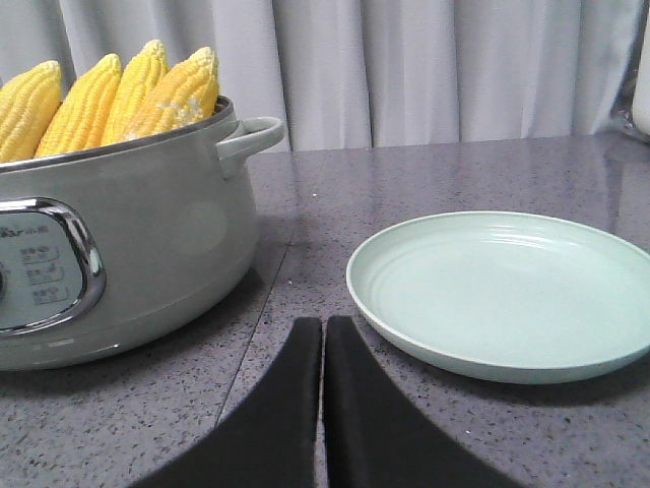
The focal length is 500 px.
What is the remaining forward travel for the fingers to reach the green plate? 8.1 inches.
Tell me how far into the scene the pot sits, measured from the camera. 11.1 inches.
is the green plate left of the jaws No.
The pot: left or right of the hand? Left.
